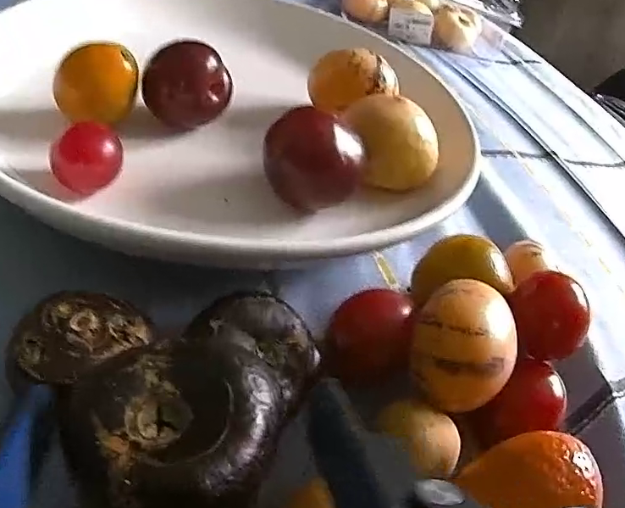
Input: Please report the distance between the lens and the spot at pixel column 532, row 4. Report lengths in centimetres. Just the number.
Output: 154.2
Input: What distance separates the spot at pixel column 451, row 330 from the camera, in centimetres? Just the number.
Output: 13.7
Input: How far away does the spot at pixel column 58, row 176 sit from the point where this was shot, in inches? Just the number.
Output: 6.5
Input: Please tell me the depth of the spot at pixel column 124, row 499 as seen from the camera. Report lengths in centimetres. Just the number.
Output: 8.8
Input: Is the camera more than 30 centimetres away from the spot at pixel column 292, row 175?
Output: no
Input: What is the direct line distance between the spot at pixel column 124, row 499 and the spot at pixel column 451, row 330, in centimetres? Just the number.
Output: 9.2
